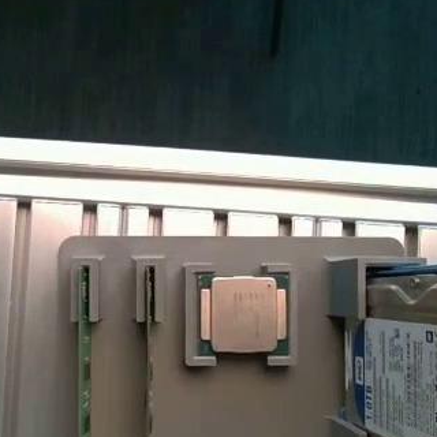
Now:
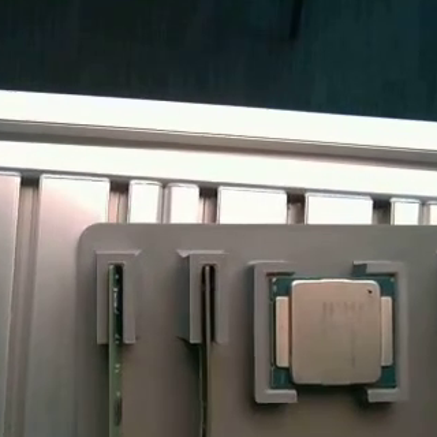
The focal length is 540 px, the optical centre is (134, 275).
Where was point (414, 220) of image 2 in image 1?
[309, 233]
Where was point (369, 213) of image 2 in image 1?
[275, 228]
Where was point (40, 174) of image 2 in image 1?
[31, 199]
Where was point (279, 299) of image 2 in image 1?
[203, 291]
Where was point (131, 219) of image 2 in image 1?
[98, 232]
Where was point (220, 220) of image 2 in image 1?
[163, 233]
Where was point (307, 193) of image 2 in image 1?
[230, 213]
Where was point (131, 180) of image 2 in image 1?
[99, 204]
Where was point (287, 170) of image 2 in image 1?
[215, 195]
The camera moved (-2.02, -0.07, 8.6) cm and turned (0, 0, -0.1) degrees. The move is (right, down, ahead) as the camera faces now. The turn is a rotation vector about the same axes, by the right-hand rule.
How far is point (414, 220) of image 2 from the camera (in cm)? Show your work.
In image 1: (309, 233)
Lens distortion: small
Corrected for the turn = (309, 233) rotated by (0, 0, 0.1) degrees = (309, 233)
Disparity in x = 309 - 414 = -105 px
Pixels from centre = 309 - 134 = 175 px
Depth = (focal length × move right - pixels from centre × move ahead) / disparity = (540 × (-2.02) - 175 × 8.6) / (-105) = (-1090.8 - 1505) / (-105) = -2595.8 / (-105) = 24.7 cm
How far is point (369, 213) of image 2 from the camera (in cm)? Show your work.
In image 1: (275, 228)
Lens distortion: small
Corrected for the turn = (275, 228) rotated by (0, 0, 0.1) degrees = (275, 228)
Disparity in x = 275 - 369 = -94 px
Pixels from centre = 275 - 134 = 141 px
Depth = (focal length × move right - pixels from centre × move ahead) / disparity = (540 × (-2.02) - 141 × 8.6) / (-94) = (-1090.8 - 1212.6) / (-94) = -2303.4 / (-94) = 24.5 cm
